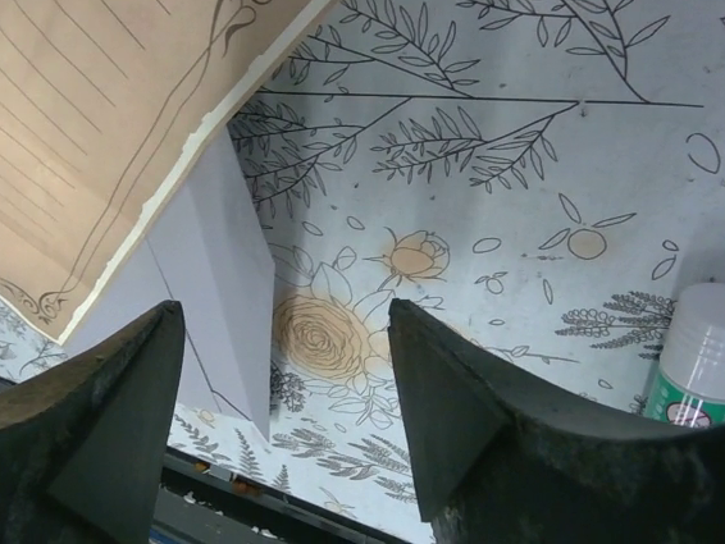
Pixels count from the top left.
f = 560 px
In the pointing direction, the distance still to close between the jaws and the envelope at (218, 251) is 5 cm.
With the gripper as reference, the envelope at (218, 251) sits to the left.
